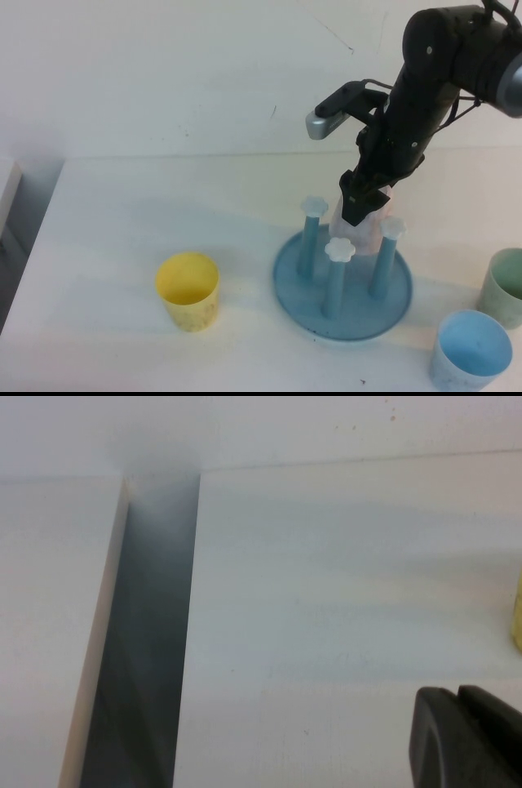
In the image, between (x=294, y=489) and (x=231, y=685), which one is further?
(x=294, y=489)

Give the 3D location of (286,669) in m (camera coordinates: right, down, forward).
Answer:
(0.020, 0.049, 0.343)

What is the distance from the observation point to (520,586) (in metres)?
0.335

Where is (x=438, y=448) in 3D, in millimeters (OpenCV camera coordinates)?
(209, -175, 575)

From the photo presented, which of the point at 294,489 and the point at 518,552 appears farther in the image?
the point at 294,489

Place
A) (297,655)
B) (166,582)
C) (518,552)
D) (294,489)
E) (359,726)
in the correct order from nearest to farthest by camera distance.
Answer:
(359,726) < (297,655) < (518,552) < (294,489) < (166,582)

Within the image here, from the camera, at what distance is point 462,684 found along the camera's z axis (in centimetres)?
32.5

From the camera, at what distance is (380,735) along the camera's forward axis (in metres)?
0.298

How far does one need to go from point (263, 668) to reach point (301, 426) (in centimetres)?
32.2

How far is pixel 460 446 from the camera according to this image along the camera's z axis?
57.6 centimetres

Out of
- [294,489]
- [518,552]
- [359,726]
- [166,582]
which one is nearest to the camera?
[359,726]

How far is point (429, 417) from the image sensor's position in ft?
1.810

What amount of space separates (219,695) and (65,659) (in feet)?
0.401

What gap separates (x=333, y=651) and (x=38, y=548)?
30.5 centimetres

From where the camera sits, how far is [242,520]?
1.646ft

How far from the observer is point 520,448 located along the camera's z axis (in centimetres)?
58.3

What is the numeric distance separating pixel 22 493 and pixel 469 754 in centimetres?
59.2

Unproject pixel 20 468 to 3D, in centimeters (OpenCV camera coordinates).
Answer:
(-27.5, -15.0, 57.5)

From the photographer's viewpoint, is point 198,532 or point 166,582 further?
point 166,582

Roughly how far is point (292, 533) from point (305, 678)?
185mm

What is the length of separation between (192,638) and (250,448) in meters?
0.283

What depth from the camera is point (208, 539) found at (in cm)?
47.8

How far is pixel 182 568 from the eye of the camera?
0.656 meters
